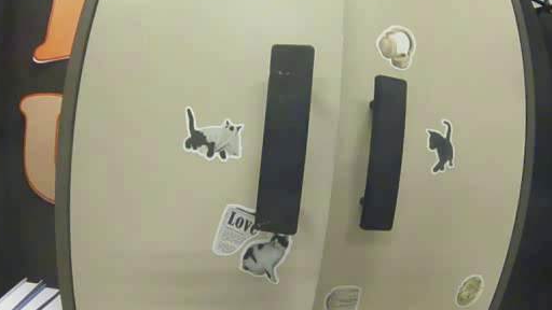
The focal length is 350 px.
[request] The spot at (x=17, y=117): less than 100 cm from camera?
[reply] yes
[request] Which is closest to the camera between the spot at (x=19, y=207) and the spot at (x=85, y=199)?
[reply] the spot at (x=85, y=199)
[request] what depth is the spot at (x=126, y=272) at
Measure in centimetres.
[reply] 26.8 cm
[request] What's the camera's distance to the spot at (x=182, y=34)? Measure in centimetres.
[reply] 26.0 cm
[request] Let me know the depth of the spot at (x=486, y=158). Measure in centimetres.
[reply] 27.6 cm
[request] Where along the depth axis is the spot at (x=235, y=281), counting from the camera? Measure in centimetres.
[reply] 25.8 cm
